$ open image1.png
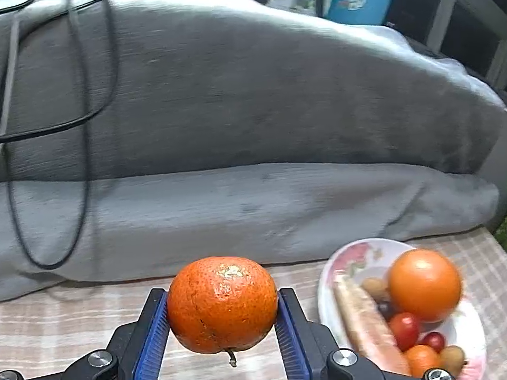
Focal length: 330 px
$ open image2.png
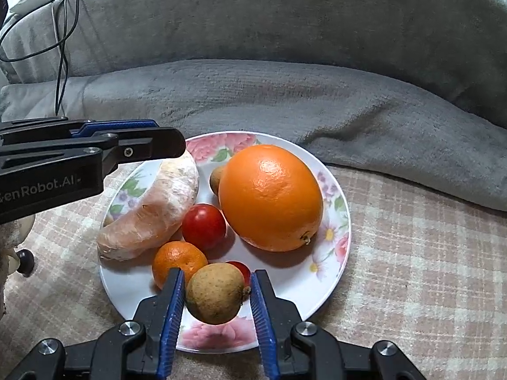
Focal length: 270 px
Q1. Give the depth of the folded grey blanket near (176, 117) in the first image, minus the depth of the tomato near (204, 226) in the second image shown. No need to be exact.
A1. 5 centimeters

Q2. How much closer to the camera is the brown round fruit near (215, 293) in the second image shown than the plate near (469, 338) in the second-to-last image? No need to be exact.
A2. 11 centimeters

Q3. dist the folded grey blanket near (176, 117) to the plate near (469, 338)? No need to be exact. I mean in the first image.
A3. about 32 centimeters

